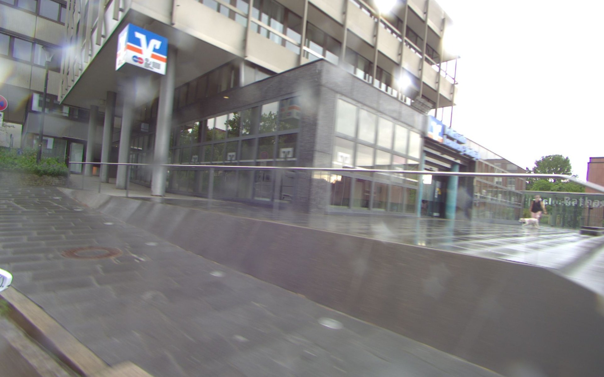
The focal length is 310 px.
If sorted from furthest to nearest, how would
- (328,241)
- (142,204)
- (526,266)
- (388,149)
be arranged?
(388,149) > (142,204) > (328,241) > (526,266)

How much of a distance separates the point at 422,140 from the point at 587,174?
43915 mm

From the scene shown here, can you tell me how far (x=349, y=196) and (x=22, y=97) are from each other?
30.8 meters

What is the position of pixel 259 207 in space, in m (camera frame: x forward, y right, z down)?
(9.36, -1.32, 0.29)

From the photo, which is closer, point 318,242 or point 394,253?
point 394,253

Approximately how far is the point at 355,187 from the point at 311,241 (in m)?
5.63

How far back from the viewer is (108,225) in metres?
6.95

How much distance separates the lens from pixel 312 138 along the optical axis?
26.2 ft

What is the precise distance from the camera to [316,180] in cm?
796

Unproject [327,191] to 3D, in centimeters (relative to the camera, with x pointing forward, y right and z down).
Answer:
(829, 63, -15)

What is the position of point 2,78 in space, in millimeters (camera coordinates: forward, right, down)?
(21729, -21021, -8011)

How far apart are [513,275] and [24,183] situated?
624 inches

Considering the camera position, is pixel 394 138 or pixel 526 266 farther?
pixel 394 138

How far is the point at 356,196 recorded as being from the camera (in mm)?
9860

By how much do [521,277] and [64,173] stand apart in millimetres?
16204

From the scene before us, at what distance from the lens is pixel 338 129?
8467 mm

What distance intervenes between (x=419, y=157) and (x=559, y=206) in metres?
34.8

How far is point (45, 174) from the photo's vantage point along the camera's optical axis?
1274 centimetres

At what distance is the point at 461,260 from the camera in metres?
3.41

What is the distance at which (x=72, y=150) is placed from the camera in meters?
24.7

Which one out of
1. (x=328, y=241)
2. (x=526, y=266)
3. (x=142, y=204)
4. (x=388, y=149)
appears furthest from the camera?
(x=388, y=149)

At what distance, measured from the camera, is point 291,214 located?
8.10 metres

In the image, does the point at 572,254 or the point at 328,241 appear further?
the point at 572,254
